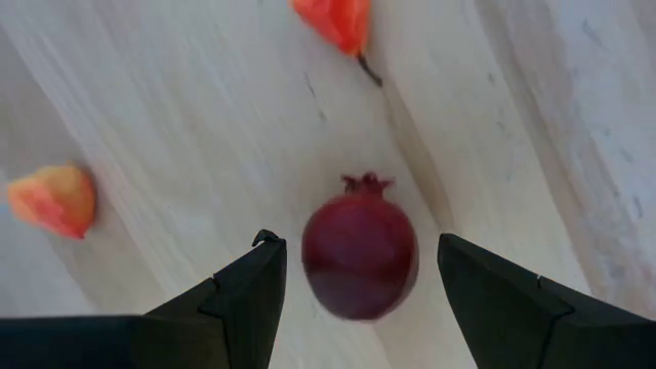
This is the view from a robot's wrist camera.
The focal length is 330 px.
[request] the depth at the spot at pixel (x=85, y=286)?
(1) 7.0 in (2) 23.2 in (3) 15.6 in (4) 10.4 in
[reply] 1
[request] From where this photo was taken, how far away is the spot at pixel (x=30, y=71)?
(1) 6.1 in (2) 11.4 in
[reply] 1
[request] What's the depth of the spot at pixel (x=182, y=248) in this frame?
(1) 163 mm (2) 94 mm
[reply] 1
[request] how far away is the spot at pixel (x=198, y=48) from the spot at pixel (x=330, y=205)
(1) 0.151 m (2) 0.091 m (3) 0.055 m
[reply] 2
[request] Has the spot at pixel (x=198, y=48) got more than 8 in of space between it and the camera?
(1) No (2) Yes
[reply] 1
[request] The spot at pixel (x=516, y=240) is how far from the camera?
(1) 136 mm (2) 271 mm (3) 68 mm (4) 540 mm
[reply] 1
